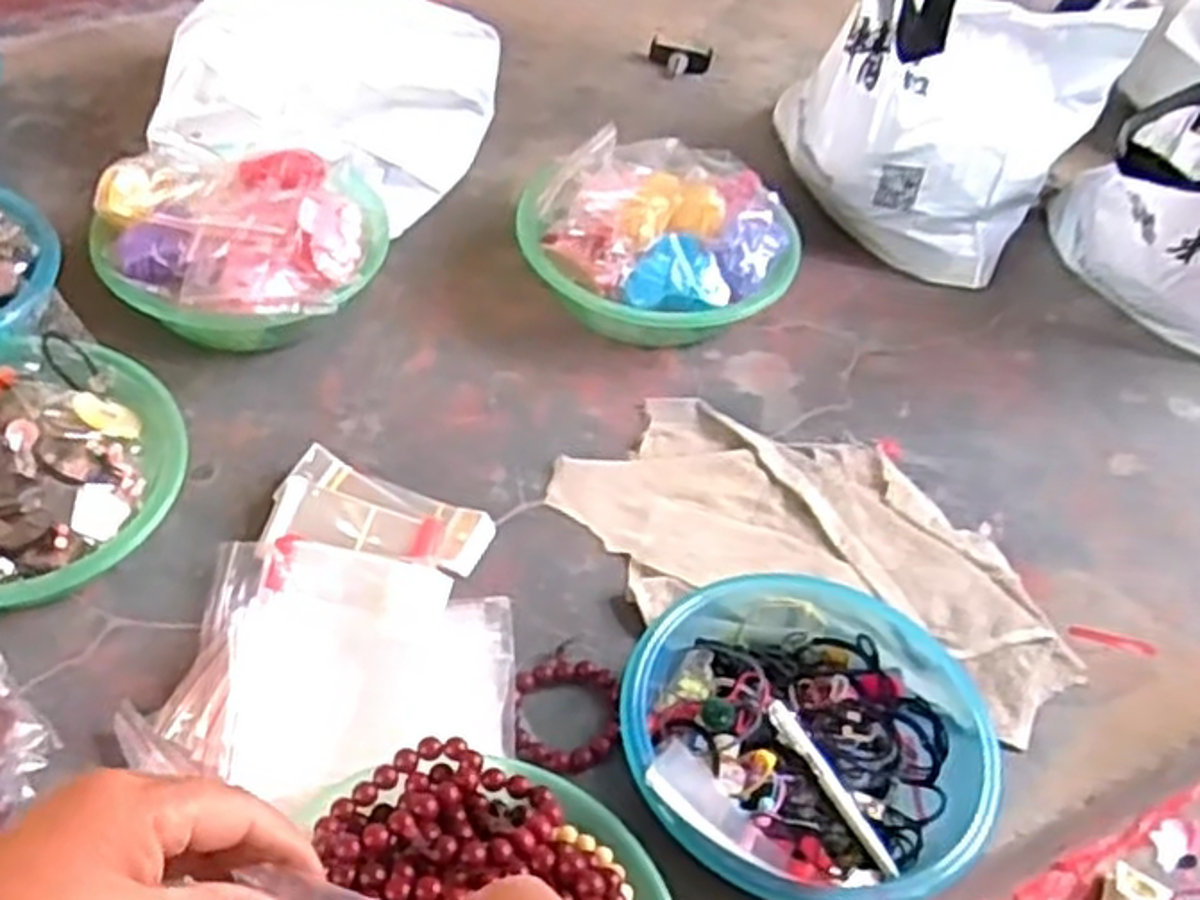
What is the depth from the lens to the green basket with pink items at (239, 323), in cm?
92.2
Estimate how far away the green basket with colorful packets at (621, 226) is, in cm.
96.3
